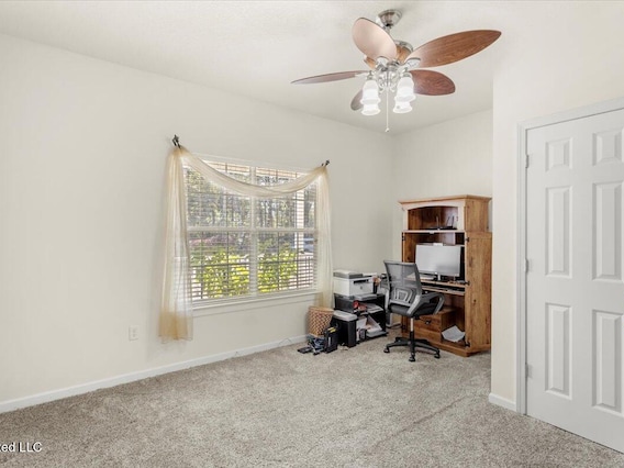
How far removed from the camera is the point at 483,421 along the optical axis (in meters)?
2.56

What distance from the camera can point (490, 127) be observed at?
14.2ft

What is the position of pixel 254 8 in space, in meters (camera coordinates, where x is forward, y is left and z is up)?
(2.30, 0.37, 1.45)

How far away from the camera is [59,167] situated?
2787mm

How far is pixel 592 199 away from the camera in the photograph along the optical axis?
2.36m

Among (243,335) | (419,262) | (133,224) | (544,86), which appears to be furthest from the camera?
(419,262)

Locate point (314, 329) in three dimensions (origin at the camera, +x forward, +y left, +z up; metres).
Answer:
(4.22, -0.02, -1.11)

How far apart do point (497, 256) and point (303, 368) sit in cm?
198

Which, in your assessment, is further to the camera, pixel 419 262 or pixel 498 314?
pixel 419 262

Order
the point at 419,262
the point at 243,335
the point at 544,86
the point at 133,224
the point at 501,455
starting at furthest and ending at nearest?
1. the point at 419,262
2. the point at 243,335
3. the point at 133,224
4. the point at 544,86
5. the point at 501,455

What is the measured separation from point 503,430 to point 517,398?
36 centimetres

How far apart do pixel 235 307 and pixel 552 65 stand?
11.0 ft

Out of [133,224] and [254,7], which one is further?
[133,224]

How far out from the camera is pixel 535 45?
2.61 m

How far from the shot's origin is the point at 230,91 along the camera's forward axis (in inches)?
146

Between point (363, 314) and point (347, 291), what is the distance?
0.33 m

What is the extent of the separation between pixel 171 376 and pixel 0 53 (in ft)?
9.47

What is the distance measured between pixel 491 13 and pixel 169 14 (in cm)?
210

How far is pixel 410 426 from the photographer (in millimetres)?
2453

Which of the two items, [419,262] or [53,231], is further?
[419,262]

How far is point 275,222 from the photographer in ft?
13.6

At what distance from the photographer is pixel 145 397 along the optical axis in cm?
281

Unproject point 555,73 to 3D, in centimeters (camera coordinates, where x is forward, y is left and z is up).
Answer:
(253, -165, 109)
